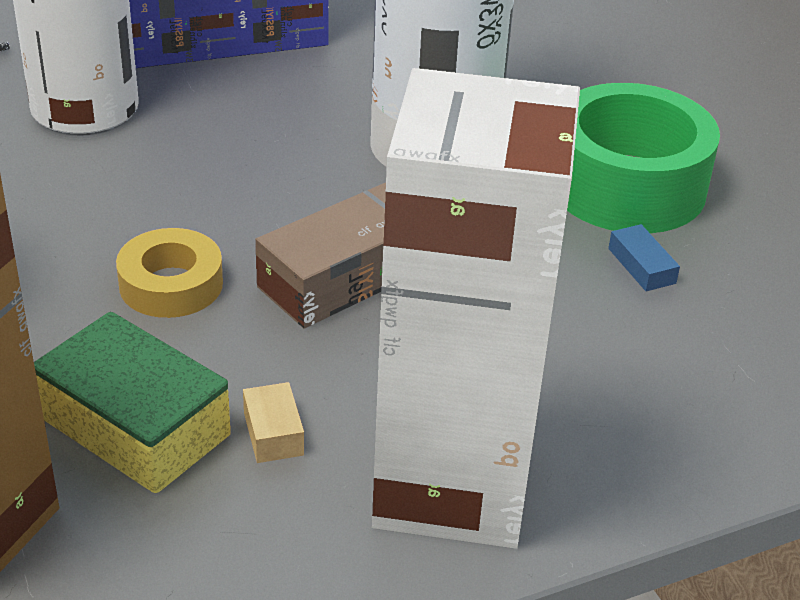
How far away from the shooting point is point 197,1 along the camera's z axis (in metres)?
0.978

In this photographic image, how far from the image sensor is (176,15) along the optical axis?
980mm

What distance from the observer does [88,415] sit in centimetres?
68.1

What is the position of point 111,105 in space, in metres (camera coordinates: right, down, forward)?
(-0.194, -0.131, 0.917)

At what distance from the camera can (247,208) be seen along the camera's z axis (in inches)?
34.24

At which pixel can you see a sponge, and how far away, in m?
[133,400], 0.675 m

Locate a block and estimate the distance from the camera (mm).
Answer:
[273, 422], 699 mm

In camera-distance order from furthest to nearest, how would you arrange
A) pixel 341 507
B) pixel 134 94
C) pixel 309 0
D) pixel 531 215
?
pixel 309 0, pixel 134 94, pixel 341 507, pixel 531 215

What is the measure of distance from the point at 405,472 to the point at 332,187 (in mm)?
298

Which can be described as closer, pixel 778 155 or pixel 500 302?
pixel 500 302

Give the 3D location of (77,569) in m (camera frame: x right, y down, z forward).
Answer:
(-0.152, 0.127, 0.643)

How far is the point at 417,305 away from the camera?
57.5cm

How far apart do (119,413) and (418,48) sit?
12.26 inches

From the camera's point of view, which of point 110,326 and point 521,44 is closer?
point 110,326

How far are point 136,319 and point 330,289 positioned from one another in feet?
0.371

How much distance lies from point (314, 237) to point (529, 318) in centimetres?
24.4

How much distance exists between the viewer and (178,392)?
68.1 centimetres

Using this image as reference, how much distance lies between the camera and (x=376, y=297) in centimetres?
80.7

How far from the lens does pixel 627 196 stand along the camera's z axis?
849mm
